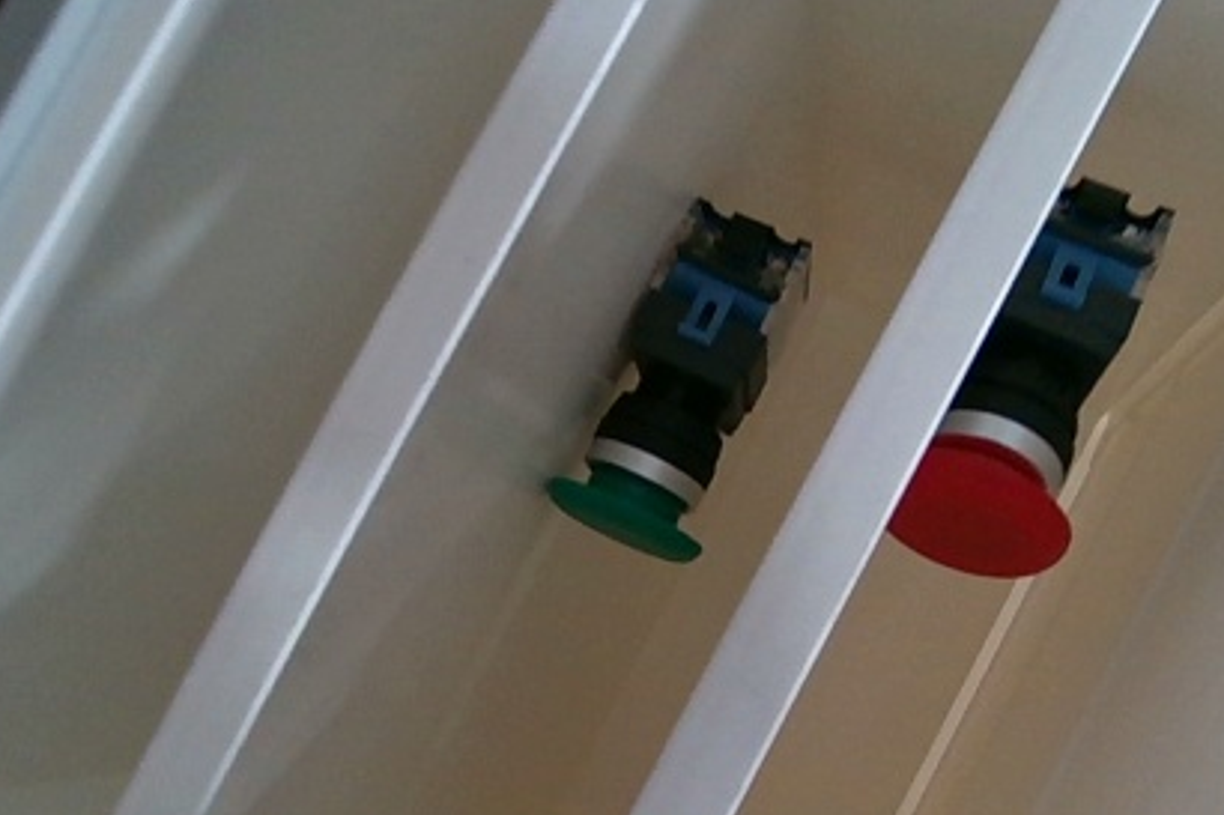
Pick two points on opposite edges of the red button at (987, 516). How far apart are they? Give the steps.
Actual span ≈ 2.4 cm
Opposite edges: (962, 567), (1018, 455)
Span in the image = √((1018 - 962)² + (567 - 455)²) = 125 px
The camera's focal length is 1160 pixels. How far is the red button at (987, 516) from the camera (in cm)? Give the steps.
Distance = focal length · actual span / span in the image = 1160 · 2.4 / 125 = 22.3 cm
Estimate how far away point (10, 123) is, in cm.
17.3
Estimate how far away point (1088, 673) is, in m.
0.259
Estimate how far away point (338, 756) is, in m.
0.202
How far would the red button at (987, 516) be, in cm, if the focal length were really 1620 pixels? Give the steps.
Distance = focal length · actual span / span in the image = 1620 · 2.4 / 125 = 31.1 cm
